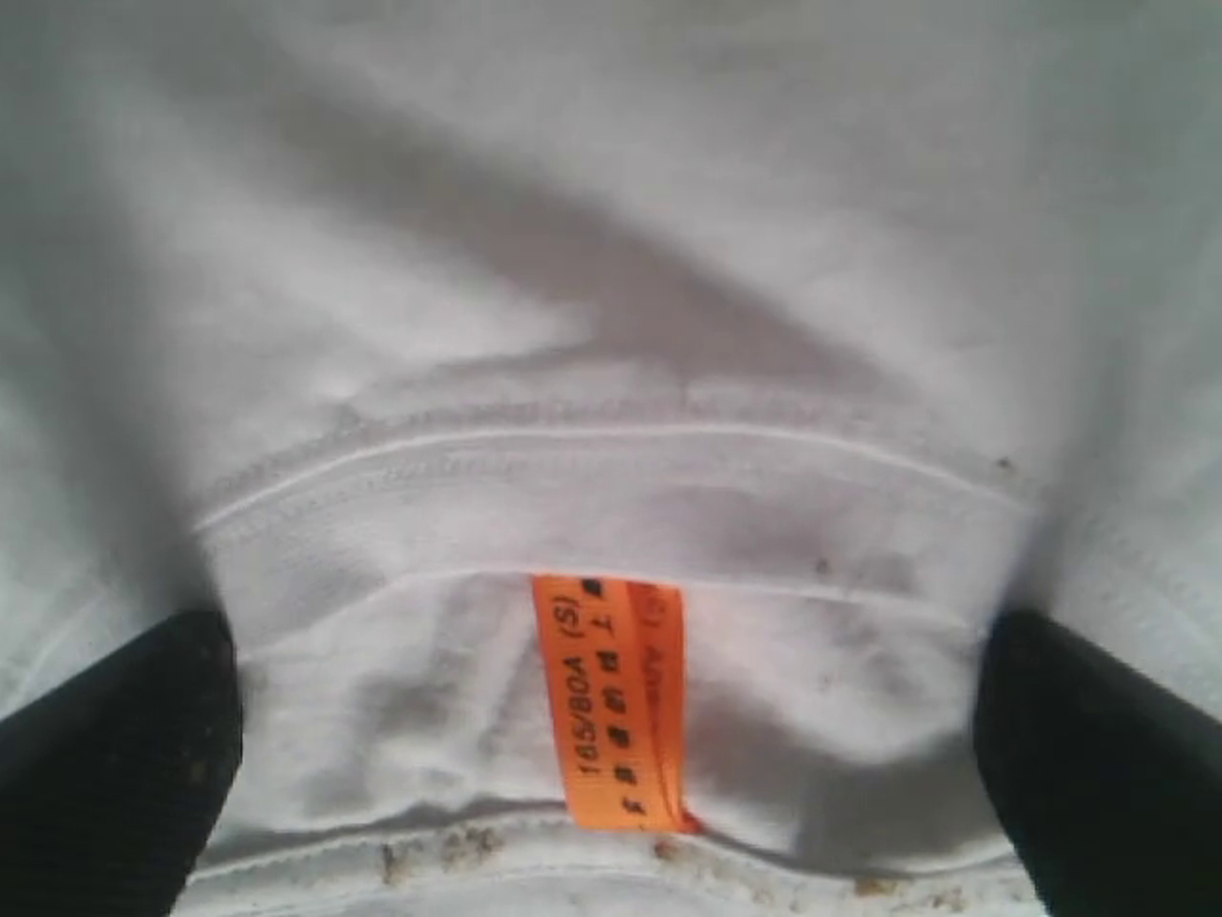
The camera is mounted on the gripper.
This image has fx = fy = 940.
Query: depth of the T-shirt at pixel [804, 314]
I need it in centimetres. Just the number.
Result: 9.8
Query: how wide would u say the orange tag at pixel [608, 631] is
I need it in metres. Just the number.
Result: 0.015
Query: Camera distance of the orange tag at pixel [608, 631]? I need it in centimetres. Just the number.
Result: 10.9
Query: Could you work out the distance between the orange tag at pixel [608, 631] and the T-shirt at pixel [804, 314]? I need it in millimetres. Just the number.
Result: 42
